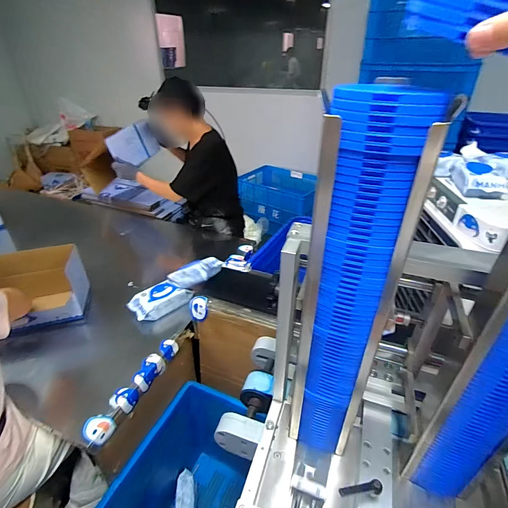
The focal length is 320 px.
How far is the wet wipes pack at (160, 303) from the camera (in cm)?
116.7
